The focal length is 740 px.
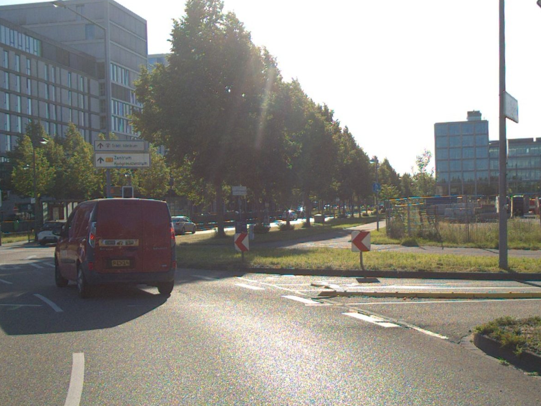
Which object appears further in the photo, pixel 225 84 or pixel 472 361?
pixel 225 84

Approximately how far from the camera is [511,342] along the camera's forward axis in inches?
304

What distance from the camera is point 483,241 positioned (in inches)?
1139

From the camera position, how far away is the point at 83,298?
1412 centimetres

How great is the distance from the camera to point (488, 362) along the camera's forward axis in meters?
7.54

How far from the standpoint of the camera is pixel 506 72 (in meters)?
17.4

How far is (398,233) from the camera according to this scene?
34728 millimetres

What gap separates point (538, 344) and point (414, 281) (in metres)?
9.22

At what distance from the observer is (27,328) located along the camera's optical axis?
33.4 ft

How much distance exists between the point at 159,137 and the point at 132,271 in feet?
113

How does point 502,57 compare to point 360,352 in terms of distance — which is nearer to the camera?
point 360,352

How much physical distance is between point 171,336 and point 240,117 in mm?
33080

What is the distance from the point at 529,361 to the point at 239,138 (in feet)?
111

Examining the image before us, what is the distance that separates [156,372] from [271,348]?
65.1 inches

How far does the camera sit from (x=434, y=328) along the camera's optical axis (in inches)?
381

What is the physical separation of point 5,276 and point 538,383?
1675 cm

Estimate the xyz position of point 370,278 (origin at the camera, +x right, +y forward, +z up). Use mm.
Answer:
(2392, 17708, -1724)

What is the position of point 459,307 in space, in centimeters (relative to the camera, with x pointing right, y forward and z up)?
(301, 1165, -158)

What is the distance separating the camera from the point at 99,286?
1305 centimetres

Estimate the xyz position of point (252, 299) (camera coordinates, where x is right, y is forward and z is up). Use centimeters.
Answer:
(-32, 1349, -167)

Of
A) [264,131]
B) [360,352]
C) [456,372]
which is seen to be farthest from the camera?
[264,131]

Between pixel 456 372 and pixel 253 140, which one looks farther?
pixel 253 140

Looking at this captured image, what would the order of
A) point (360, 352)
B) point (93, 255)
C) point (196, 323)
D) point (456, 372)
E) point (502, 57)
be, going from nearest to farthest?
point (456, 372) < point (360, 352) < point (196, 323) < point (93, 255) < point (502, 57)
